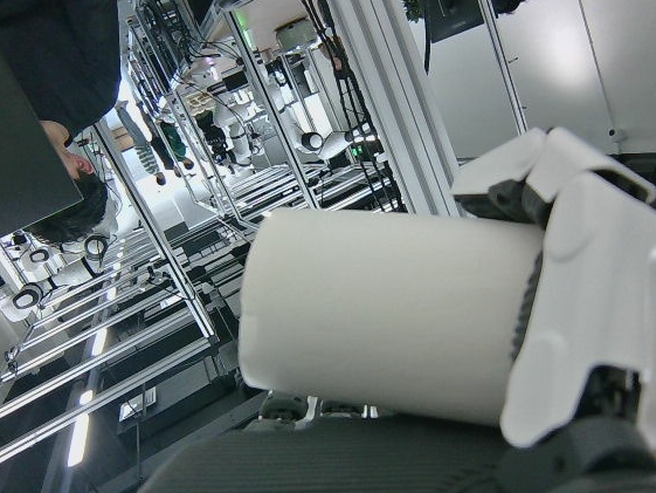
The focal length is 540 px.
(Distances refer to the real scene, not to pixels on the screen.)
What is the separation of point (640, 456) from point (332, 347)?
0.211ft

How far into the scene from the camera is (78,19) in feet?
4.271

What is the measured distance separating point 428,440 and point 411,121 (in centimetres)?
48.3

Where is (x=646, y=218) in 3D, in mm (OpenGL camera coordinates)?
(57, 5, -95)

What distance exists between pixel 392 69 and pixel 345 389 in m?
0.470

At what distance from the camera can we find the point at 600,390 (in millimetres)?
84

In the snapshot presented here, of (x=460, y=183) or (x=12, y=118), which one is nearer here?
(x=460, y=183)

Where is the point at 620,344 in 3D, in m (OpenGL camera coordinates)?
(0.046, -0.015, -0.084)

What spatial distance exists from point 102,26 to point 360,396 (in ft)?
4.686

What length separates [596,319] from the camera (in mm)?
87

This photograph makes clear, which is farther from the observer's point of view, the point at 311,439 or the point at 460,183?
the point at 460,183

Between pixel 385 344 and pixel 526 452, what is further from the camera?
pixel 385 344

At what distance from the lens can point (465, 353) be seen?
0.112 meters

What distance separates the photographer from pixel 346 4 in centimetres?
54.3

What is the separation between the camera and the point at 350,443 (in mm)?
104

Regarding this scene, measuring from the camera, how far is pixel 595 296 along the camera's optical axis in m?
0.088

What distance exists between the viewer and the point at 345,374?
123 mm

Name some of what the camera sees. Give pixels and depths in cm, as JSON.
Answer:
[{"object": "white cup", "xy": [379, 316], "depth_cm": 11.8}]
